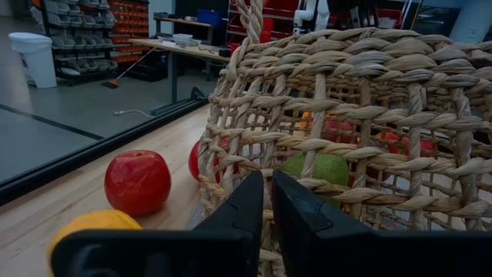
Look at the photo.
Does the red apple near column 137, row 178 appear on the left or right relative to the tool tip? Left, no doubt.
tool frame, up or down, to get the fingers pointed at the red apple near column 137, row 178 You'd move down.
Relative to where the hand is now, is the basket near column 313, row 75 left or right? The basket near column 313, row 75? right.
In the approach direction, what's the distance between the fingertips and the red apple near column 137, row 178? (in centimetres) That'd be 16.3 centimetres.
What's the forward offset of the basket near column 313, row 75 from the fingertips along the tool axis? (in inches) Roughly 2.1 inches.
